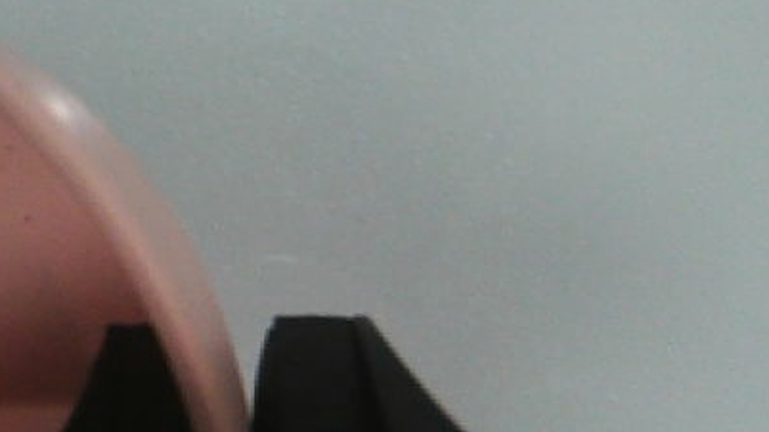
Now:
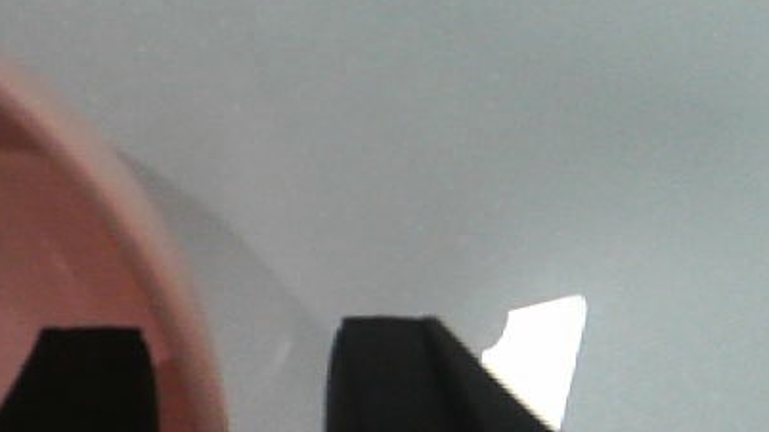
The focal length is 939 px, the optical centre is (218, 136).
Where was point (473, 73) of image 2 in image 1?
[718, 315]
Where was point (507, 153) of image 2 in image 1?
[748, 372]
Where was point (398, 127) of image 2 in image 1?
[667, 349]
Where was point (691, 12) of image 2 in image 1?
out of view
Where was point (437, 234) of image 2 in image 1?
[701, 428]
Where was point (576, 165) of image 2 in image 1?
out of view
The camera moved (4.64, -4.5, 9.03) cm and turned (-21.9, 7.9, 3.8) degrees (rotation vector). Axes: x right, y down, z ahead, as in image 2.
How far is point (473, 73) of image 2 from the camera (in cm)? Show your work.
In image 1: (718, 315)
Lens distortion: small
Without the rotation = (718, 315) rotated by (21.9, -7.9, -3.8) degrees = (563, -76)
Parallax in y = -76 − 73 = -149 px
Pixels from centre = -76 − 136 = -212 px
Depth = (focal length × move down − pixels from centre × move ahead) ÷ parallax = (939 × (-4.5) − (-212) × 9.03) ÷ (-149) = (-4225.5 − (-1914.36)) ÷ (-149) = -2311.14 ÷ (-149) = 15.5 cm
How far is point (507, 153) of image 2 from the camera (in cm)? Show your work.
In image 1: (748, 372)
Lens distortion: small
Without the rotation = (748, 372) rotated by (21.9, -7.9, -3.8) degrees = (584, -25)
Parallax in y = -25 − 153 = -178 px
Pixels from centre = -25 − 136 = -161 px
Depth = (focal length × move down − pixels from centre × move ahead) ÷ parallax = (939 × (-4.5) − (-161) × 9.03) ÷ (-178) = (-4225.5 − (-1453.83)) ÷ (-178) = -2771.67 ÷ (-178) = 15.6 cm
